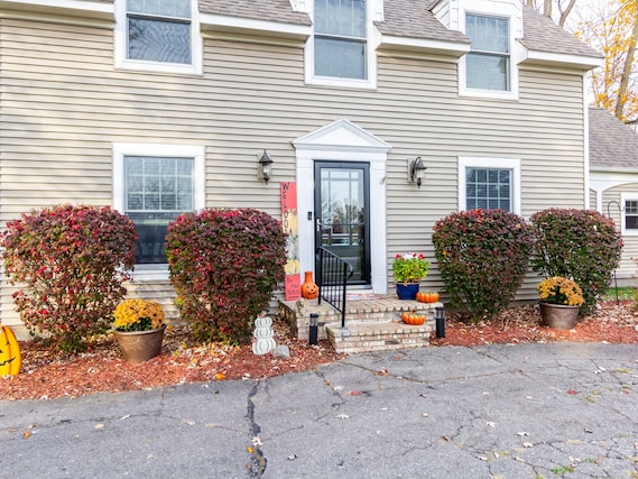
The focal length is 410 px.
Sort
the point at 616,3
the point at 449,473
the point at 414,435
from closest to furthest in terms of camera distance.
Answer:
the point at 449,473 → the point at 414,435 → the point at 616,3

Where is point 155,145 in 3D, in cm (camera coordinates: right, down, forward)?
(-224, -129, 550)

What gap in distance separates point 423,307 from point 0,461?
4441mm

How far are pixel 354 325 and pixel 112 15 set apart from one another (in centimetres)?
503

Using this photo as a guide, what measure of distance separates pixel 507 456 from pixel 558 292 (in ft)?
12.7

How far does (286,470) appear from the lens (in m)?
2.43

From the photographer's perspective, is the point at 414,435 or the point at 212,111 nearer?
the point at 414,435

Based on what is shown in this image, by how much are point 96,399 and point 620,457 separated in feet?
12.8

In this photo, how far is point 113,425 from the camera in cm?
297

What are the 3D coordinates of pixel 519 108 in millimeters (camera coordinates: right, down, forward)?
(3443, -2255, 7119)

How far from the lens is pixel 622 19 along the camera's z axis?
15.4 m

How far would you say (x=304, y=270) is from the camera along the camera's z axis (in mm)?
6023

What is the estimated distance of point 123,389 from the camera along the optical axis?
365 cm

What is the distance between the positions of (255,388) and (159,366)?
45.8 inches

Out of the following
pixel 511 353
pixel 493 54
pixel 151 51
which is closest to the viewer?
pixel 511 353

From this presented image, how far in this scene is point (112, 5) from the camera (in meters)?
5.12

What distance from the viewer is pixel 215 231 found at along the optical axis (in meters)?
4.34

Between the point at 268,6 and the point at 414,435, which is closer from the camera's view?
the point at 414,435

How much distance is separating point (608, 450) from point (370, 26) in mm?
6069

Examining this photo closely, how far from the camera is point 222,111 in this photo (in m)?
5.79

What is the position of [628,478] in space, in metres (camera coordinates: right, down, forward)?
(1.78, 1.38, 2.41)

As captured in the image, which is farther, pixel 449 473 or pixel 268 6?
pixel 268 6

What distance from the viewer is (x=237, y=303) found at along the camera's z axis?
4.43m
